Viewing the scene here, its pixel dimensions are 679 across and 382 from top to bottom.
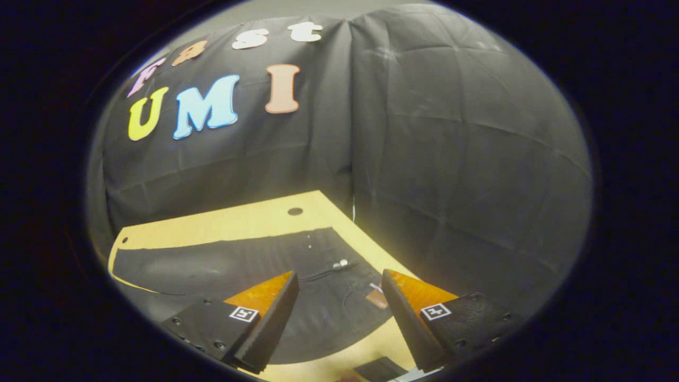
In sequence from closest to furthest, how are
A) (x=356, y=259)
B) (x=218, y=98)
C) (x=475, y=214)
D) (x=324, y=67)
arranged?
(x=356, y=259) < (x=475, y=214) < (x=218, y=98) < (x=324, y=67)

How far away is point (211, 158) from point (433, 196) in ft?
3.094

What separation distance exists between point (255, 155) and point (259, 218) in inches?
16.03

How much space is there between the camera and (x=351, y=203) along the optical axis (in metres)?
1.077

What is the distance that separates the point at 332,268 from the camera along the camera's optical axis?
0.283 metres

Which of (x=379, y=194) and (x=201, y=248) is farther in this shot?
(x=379, y=194)

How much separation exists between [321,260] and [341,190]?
742mm

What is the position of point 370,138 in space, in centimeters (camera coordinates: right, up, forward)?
(14.0, 30.6, 75.3)

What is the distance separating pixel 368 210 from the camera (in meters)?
0.836

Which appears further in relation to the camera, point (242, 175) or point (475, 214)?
point (242, 175)

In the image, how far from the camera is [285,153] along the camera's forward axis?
80.2 cm

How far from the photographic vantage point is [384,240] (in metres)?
0.761

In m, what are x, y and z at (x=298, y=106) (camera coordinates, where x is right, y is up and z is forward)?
(-0.218, 0.521, 0.753)

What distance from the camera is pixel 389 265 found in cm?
29.6

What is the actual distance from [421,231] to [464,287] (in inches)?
12.44

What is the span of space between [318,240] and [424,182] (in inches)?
16.76

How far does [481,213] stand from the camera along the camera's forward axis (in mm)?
374

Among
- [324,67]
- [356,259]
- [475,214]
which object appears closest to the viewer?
[356,259]

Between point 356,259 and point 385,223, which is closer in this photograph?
point 356,259

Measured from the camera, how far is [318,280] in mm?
252

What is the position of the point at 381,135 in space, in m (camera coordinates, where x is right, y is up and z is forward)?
(0.180, 0.299, 0.683)

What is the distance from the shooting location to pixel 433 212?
531 millimetres

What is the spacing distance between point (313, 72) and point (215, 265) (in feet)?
3.480
